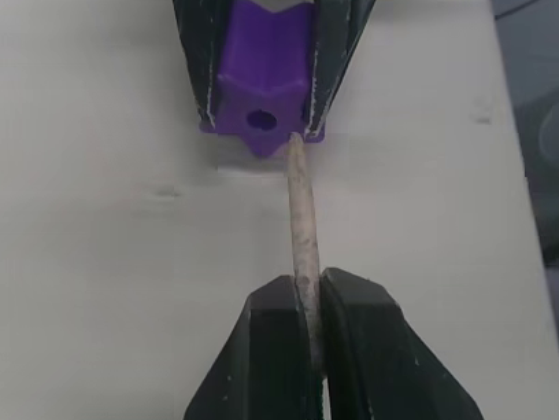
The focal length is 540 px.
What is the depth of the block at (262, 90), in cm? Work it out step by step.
Actual size ≈ 3.4 cm
Edges: (248, 147), (283, 10)
Size in pixels = √((283 - 248)² + (147 - 10)²) = 141 px
Depth = focal length × actual size / size in pixels = 540 × 3.4 / 141 = 13.0 cm
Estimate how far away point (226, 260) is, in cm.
13.8
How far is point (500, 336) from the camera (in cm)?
13.2
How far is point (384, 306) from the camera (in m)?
0.08
